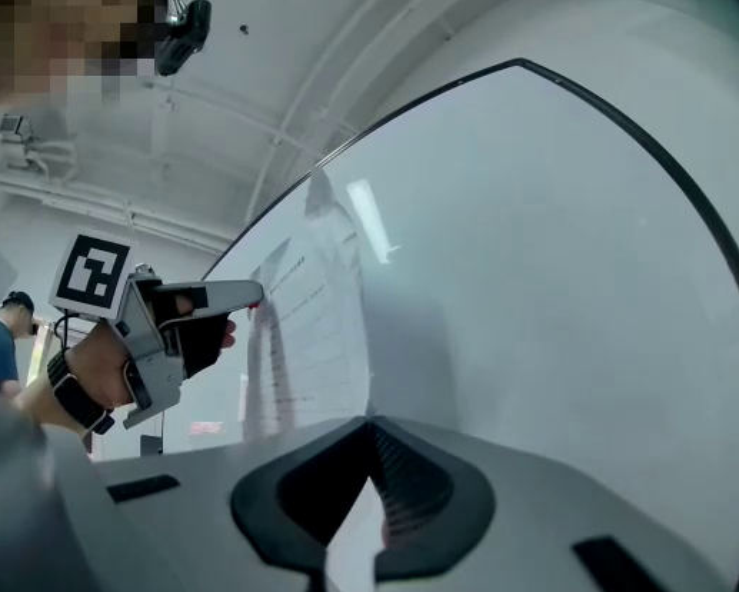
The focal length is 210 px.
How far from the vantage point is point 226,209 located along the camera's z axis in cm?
213.7

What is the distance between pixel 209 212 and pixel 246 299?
2.588 meters

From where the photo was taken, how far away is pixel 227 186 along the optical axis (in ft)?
6.897

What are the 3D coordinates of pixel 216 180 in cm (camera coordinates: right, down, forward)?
(-168.5, -131.0, 195.8)

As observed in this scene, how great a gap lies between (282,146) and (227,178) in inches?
31.65

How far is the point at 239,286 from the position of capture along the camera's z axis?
20.0 cm

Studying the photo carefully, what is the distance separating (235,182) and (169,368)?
2675 mm

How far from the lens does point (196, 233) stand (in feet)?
5.691

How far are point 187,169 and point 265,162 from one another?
0.980 m

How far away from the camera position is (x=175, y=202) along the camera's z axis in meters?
1.707

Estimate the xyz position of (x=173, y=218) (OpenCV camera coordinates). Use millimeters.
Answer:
(-1763, -740, 1499)

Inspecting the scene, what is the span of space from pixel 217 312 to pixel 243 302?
0.028 meters

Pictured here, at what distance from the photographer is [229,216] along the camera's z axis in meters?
2.171

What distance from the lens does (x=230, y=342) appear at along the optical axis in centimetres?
22.0

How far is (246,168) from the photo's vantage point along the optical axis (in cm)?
192.2

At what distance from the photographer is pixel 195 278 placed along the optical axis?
183.5cm

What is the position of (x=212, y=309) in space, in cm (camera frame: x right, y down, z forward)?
(-14.8, 1.1, 17.6)
